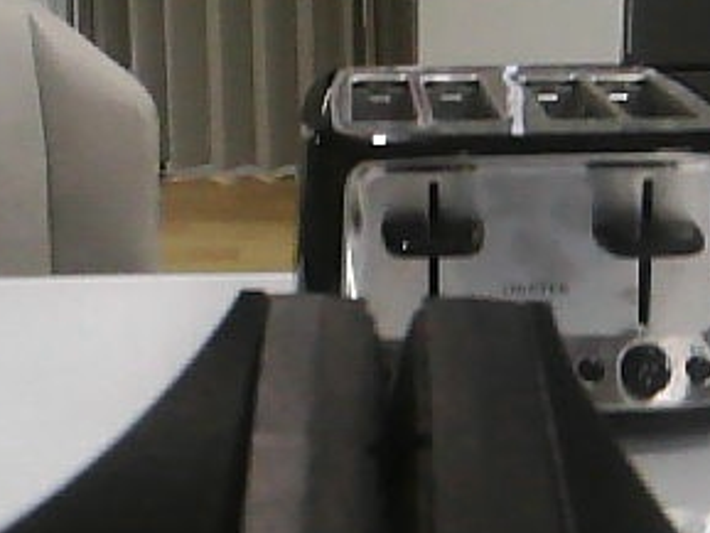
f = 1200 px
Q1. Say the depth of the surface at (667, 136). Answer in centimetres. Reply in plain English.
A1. The z-distance from the camera to the surface at (667, 136) is 63.4 cm.

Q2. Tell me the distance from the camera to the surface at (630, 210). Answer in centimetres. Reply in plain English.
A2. The camera sees the surface at (630, 210) at a depth of 64.0 cm.

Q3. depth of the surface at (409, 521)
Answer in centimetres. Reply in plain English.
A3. The estimated depth of the surface at (409, 521) from the camera is 8.7 cm.

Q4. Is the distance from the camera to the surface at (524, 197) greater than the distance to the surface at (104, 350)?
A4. No.

